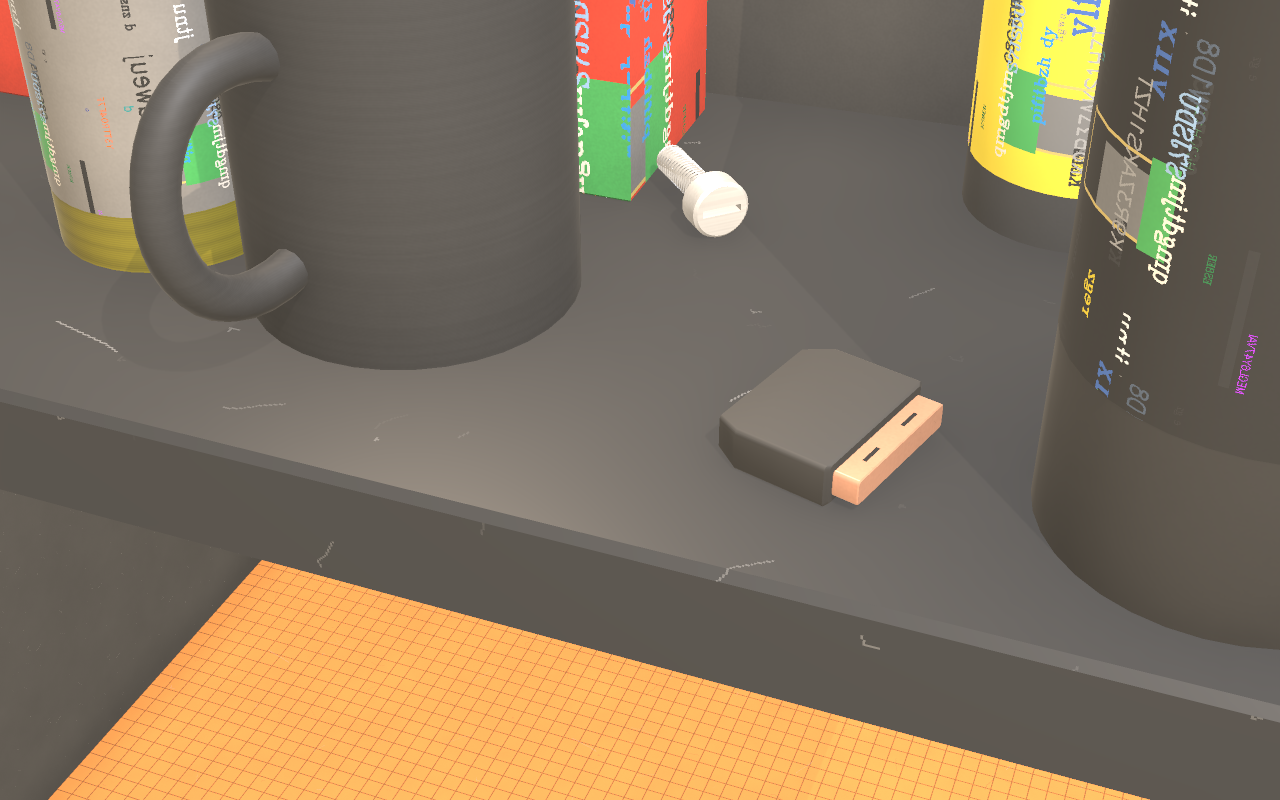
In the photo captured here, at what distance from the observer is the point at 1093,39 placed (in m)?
0.38

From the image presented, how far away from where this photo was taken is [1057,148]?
0.40 metres

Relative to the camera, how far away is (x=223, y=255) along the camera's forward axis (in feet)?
1.35

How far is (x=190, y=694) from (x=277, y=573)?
15.1 cm

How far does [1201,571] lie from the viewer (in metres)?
0.29

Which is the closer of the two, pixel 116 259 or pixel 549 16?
pixel 549 16

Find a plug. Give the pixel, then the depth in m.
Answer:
(828, 426), 0.337 m

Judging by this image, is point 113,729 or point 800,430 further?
point 113,729

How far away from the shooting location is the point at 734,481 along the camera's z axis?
339 mm

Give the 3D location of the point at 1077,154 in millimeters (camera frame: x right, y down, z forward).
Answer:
(104, -58, 400)

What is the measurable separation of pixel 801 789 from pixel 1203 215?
1.02 metres

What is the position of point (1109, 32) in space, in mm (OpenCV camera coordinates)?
(77, -60, 276)

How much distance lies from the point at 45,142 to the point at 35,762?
912 mm

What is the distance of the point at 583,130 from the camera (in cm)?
43.0

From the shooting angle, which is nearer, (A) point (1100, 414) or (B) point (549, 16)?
(A) point (1100, 414)

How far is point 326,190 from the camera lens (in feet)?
1.15

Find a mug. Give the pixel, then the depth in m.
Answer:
(377, 175), 0.345 m

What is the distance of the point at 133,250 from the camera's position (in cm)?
40.5
